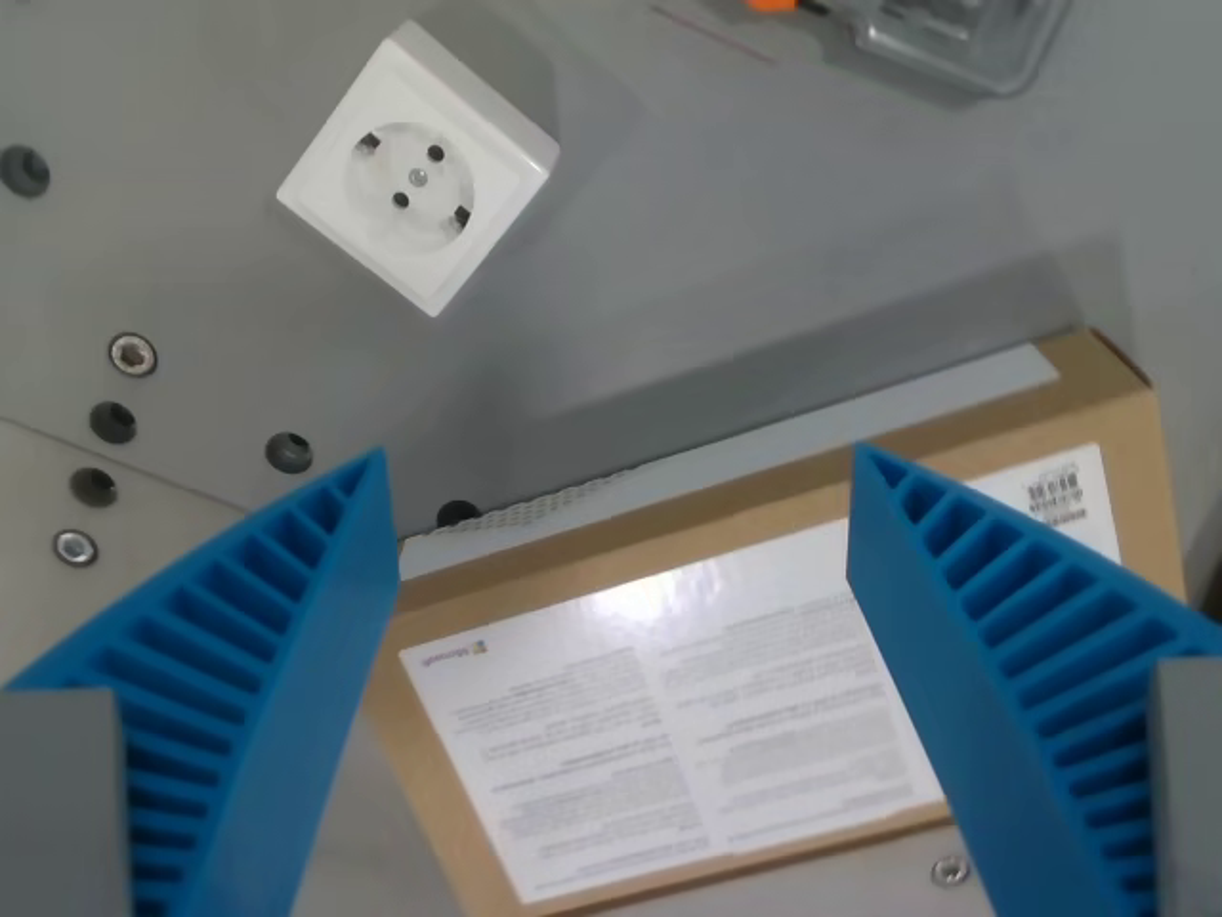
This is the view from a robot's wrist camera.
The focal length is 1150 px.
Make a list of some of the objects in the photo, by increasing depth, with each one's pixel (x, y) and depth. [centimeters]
- white power socket: [419, 170], 36.9 cm
- brown cardboard box: [1098, 398], 37.6 cm

